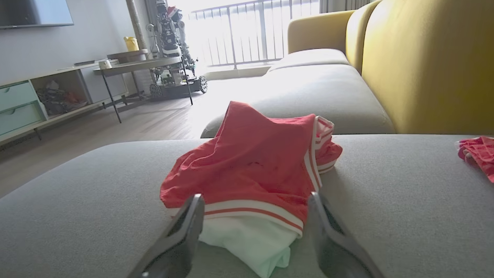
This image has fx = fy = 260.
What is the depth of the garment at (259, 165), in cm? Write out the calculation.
True size ~ 15.8 cm
Endpoints: (212, 244), (288, 118)
Apparent size = sqrt((288 - 212)**2 + (244 - 118)**2) = 147 px
Depth = focal length * true size / apparent size = 260 * 15.8 / 147 = 27.9 cm
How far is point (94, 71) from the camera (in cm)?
249.3
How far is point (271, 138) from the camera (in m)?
0.285
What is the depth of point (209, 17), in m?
3.694
